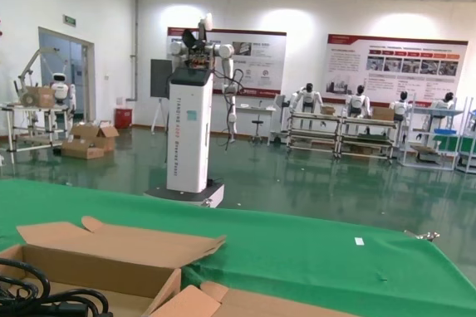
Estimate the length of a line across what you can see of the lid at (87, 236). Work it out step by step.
Real span ≈ 33.4 cm
Edge pixels: (18, 226), (209, 254)
Span in pixels = √((209 − 18)² + (254 − 226)²) = 193 px
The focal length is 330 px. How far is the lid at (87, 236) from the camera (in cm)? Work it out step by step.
Distance = focal length × real span / span in pixels = 330 × 33.4 / 193 = 57.1 cm
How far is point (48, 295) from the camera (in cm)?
36.2
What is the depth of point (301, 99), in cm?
588.0
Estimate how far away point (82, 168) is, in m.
4.205
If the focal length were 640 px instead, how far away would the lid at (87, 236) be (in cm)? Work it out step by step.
Distance = focal length × real span / span in pixels = 640 × 33.4 / 193 = 110.8 cm
